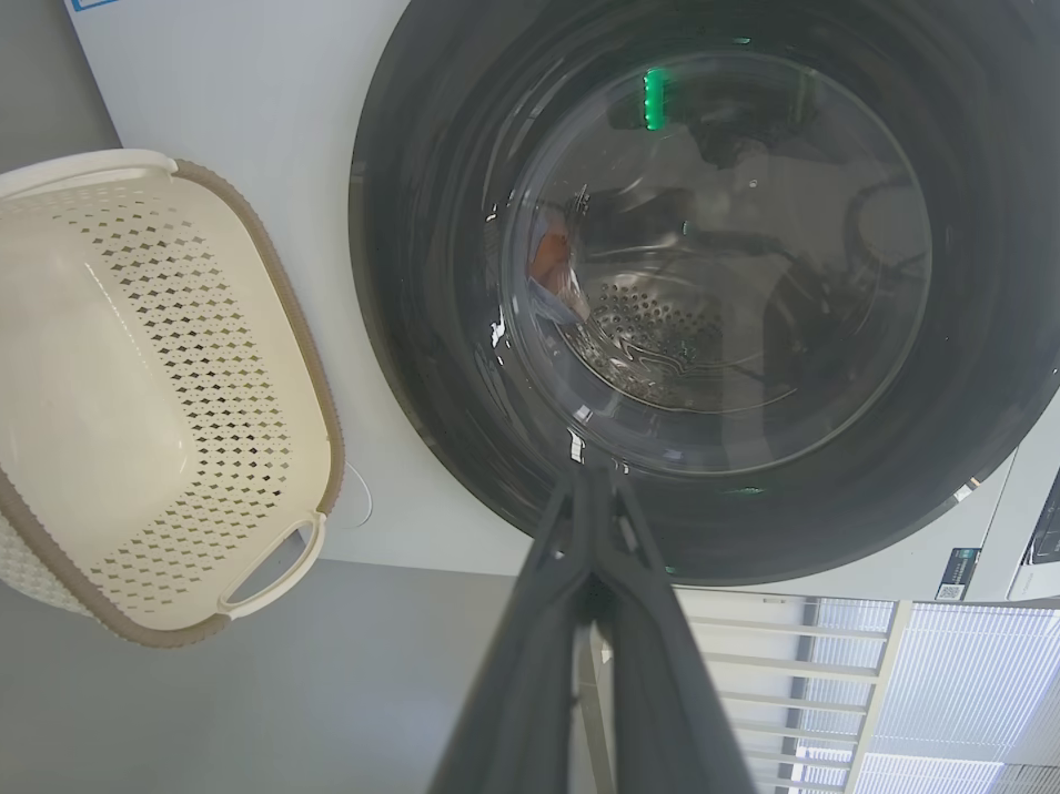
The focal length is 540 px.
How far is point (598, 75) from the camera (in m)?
0.325
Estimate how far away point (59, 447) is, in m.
0.349
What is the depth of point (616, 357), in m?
0.434
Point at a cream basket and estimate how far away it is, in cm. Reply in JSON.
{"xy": [121, 434], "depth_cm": 39.4}
